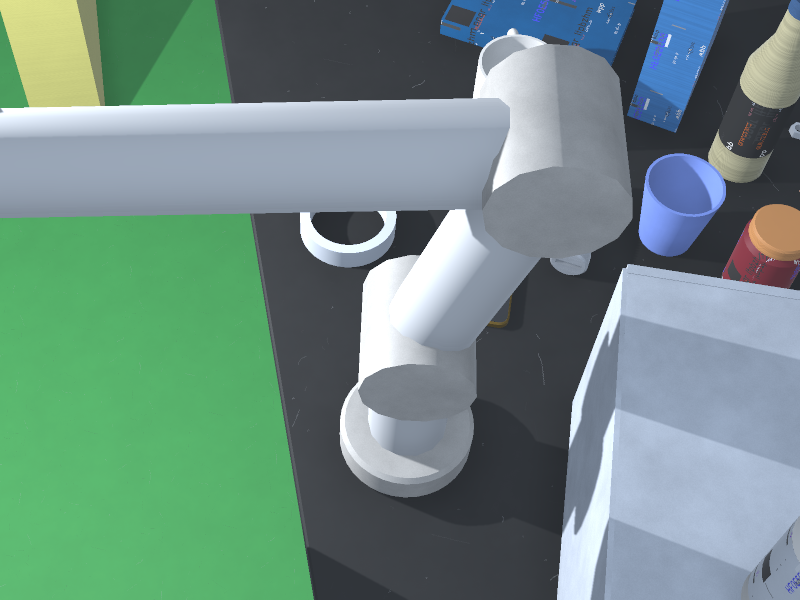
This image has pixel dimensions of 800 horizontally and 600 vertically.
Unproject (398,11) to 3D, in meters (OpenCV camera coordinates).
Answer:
(-0.002, -0.335, 1.358)

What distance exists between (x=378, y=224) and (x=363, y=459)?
0.28 m

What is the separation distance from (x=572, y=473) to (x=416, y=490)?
5.32 inches

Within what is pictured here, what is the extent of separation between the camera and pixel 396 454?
100.7 cm

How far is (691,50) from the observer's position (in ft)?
3.88

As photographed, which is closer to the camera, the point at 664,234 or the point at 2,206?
the point at 2,206

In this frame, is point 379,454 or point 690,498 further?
point 379,454

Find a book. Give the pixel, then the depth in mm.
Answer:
[542, 22], 1330 mm

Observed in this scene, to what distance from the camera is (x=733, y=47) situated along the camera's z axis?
1.36 meters

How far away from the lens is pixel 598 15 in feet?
4.40

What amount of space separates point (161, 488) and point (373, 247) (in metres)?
0.88

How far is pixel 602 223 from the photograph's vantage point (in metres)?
0.70

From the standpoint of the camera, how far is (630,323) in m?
0.88

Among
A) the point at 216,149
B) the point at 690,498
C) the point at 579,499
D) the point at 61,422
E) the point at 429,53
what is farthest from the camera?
the point at 61,422

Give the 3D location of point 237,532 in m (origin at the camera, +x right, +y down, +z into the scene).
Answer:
(-0.254, 0.363, 1.828)

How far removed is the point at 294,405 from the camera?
3.500ft

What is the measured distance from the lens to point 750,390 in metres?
0.85

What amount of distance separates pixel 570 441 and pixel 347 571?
0.765 feet

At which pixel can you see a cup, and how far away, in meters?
[681, 194], 1.187 meters
